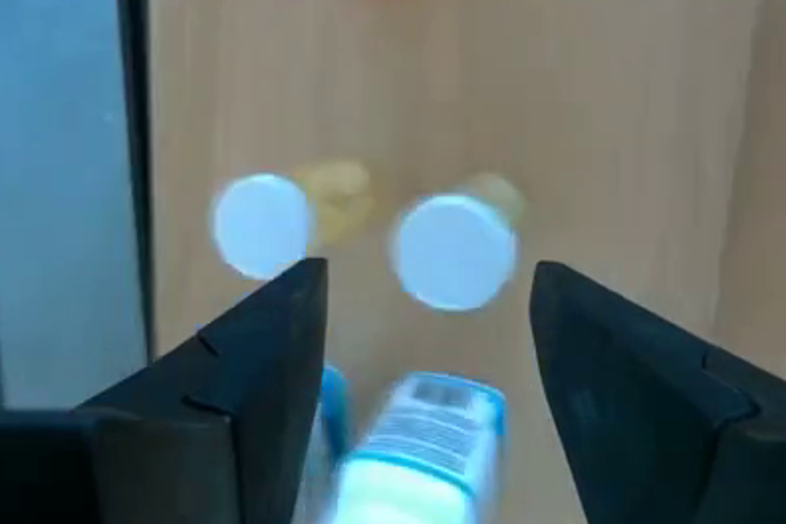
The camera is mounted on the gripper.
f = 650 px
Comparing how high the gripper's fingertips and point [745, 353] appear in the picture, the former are higher.
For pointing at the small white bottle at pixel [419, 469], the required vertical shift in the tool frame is down.
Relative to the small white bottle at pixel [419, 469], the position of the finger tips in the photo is higher.
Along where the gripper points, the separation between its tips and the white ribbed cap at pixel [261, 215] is 6cm.
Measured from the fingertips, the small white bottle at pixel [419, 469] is 7cm away.
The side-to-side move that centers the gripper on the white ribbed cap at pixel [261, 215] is 4cm left.
